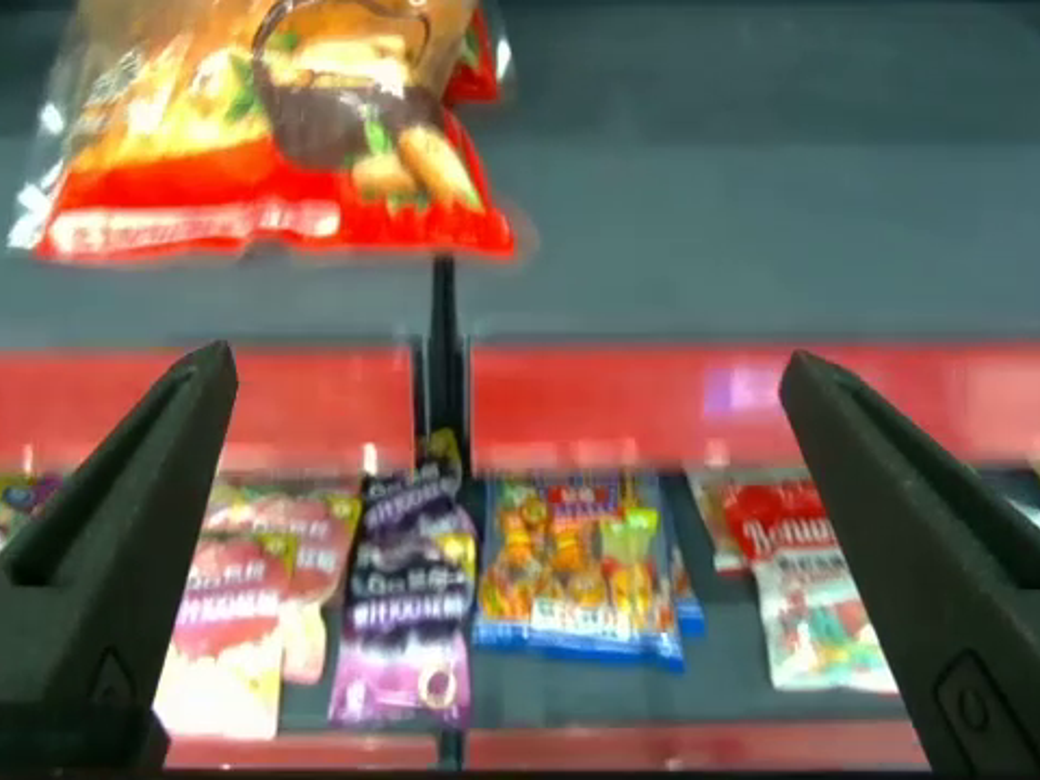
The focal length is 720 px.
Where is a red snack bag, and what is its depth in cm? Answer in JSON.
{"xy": [248, 126], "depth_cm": 22.0}
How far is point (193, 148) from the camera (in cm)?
22.4
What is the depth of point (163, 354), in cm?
21.1
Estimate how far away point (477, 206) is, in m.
0.234
